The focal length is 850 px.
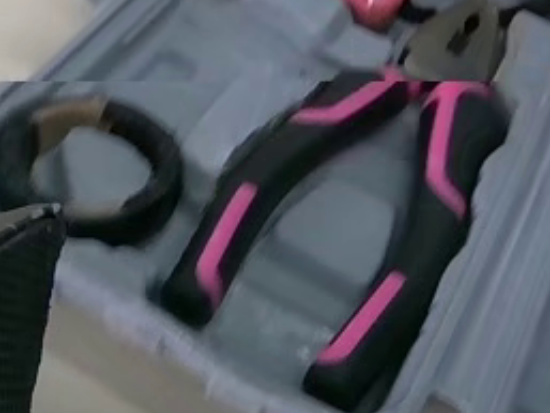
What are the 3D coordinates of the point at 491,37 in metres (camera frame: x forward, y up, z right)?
(0.256, 0.052, 0.065)

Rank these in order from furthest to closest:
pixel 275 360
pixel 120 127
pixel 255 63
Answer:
pixel 255 63, pixel 120 127, pixel 275 360

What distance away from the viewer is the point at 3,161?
0.203 metres

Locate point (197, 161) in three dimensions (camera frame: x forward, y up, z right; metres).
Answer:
(0.216, 0.012, -0.020)

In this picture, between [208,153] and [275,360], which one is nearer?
[275,360]

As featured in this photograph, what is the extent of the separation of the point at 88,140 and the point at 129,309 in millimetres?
53

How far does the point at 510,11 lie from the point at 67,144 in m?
0.149

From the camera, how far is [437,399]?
181mm

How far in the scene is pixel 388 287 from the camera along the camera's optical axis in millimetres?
190

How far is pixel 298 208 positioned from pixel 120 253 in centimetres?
4.6

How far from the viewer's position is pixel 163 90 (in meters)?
0.231

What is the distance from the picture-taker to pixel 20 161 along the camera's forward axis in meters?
0.204

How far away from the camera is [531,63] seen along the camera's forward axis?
0.256 m

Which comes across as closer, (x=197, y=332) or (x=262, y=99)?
(x=197, y=332)

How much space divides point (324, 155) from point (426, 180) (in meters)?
0.028

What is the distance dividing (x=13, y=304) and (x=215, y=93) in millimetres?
154

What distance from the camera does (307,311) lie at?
0.196 m

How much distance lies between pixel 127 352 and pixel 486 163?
0.103 metres

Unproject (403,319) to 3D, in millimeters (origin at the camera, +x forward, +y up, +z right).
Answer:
(185, -25, 27)

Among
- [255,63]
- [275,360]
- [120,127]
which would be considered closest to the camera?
[275,360]

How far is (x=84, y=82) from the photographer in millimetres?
227

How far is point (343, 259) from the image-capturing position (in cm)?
20.7
